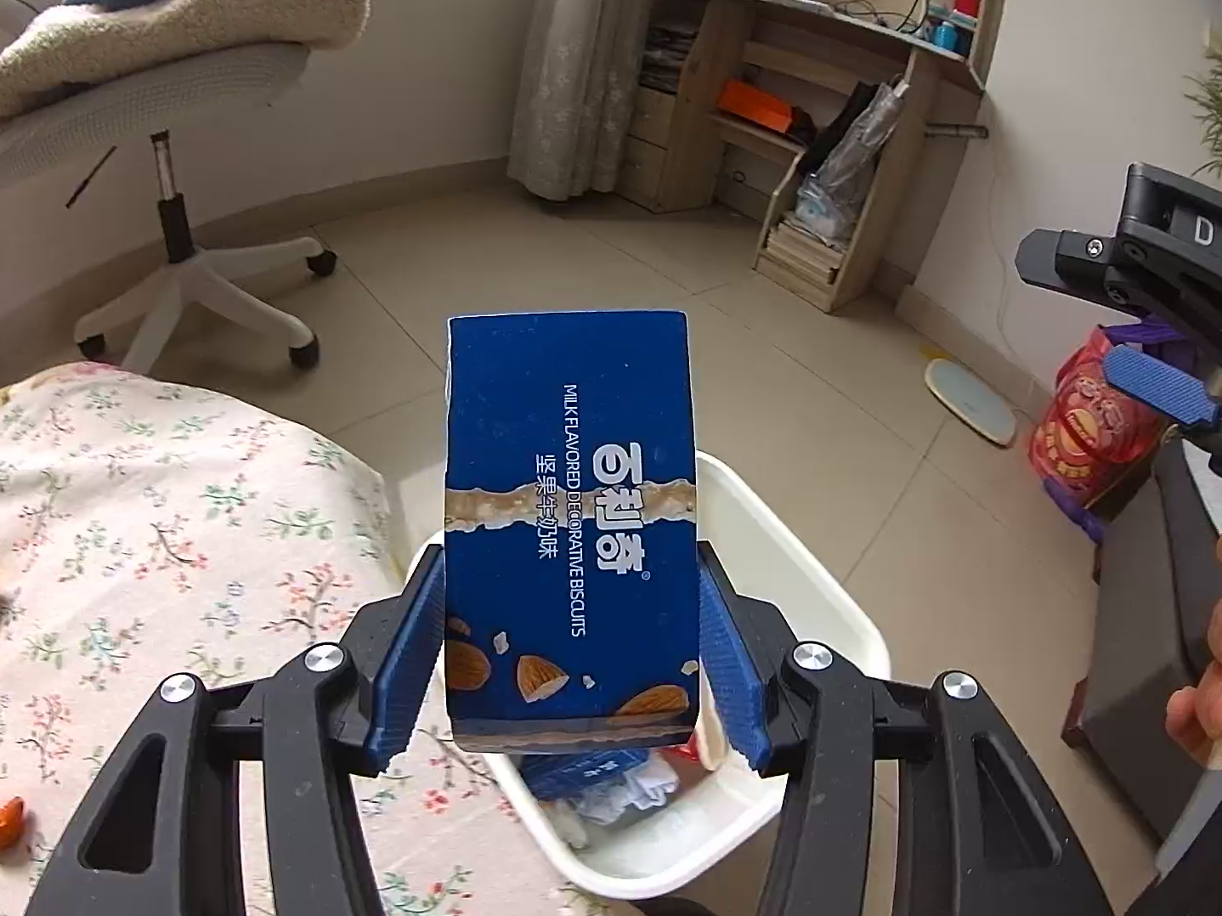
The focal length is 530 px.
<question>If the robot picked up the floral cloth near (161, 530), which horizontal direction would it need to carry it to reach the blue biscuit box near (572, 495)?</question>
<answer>right</answer>
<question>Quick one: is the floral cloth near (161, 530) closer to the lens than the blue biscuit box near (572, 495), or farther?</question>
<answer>farther</answer>
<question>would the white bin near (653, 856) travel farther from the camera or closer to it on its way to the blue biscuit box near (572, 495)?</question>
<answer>closer</answer>
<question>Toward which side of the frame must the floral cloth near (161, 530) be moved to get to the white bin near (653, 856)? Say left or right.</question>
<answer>right</answer>
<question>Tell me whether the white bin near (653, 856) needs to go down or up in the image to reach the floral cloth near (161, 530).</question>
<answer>up</answer>
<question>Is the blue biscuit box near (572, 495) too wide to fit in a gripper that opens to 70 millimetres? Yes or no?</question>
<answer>No.</answer>
